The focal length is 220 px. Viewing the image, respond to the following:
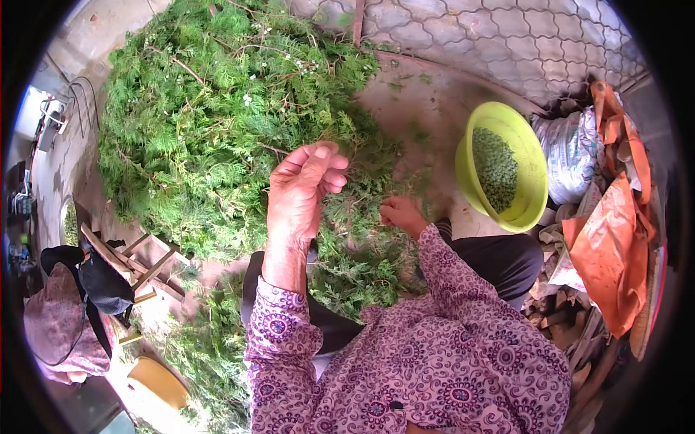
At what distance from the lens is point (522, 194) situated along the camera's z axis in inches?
27.79

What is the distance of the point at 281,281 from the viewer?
0.794 ft

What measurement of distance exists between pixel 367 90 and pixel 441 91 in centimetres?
32.1

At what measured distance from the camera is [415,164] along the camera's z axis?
756 millimetres

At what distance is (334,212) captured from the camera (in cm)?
70.9

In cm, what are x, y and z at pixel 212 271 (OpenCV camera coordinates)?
(-47.7, 20.3, 69.7)

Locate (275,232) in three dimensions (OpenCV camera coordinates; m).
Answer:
(-0.070, 0.018, 0.223)

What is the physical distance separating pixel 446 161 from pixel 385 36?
1.932ft

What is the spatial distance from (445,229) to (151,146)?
1088mm

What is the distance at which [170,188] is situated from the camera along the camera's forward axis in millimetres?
550

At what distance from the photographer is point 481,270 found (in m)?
0.428

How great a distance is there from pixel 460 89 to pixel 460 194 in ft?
1.589

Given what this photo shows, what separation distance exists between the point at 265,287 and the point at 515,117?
975 mm

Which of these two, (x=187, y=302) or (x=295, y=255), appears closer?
(x=295, y=255)

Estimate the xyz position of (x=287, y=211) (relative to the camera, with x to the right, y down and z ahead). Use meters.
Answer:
(-0.055, -0.004, 0.214)

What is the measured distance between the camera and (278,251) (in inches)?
9.00

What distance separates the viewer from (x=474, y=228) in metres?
0.759

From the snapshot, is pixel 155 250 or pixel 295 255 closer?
pixel 295 255

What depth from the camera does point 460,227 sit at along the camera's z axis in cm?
75.2

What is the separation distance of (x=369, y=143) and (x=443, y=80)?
19.33 inches

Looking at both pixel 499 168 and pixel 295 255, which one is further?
pixel 499 168
